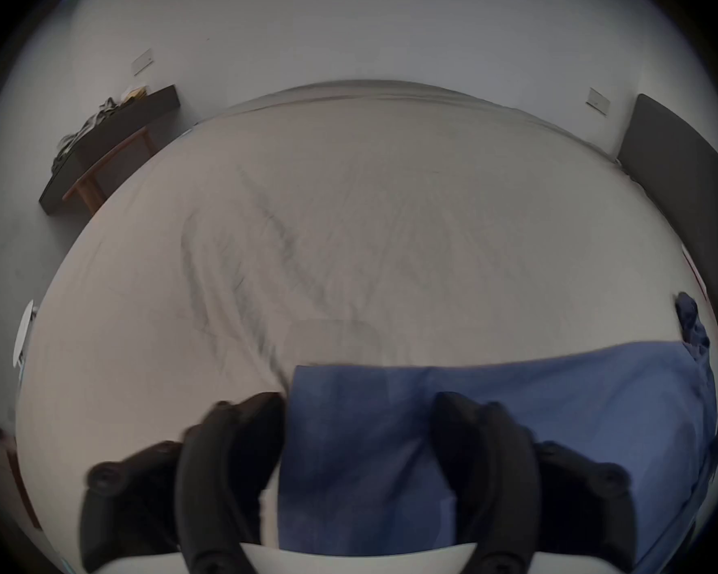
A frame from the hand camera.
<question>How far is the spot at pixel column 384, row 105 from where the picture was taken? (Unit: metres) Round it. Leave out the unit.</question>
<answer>0.42</answer>
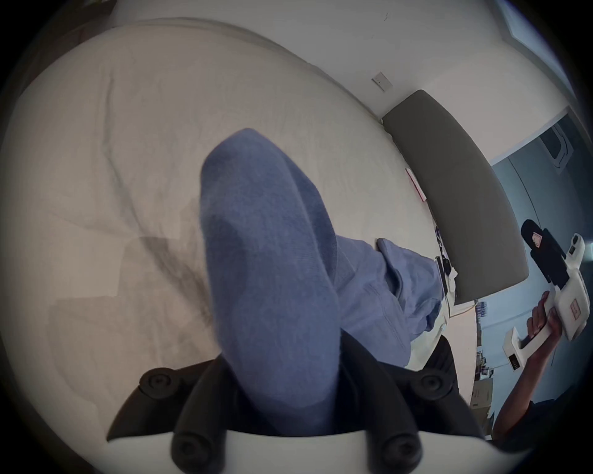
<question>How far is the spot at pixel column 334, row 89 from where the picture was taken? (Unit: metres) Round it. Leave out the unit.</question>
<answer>0.63</answer>
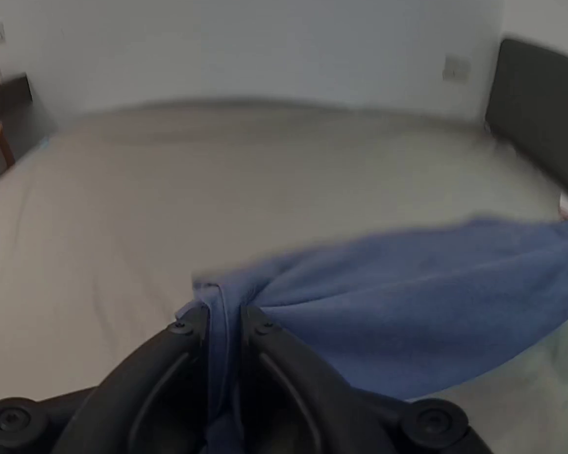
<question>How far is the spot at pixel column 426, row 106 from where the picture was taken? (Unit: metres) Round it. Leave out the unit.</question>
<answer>1.16</answer>
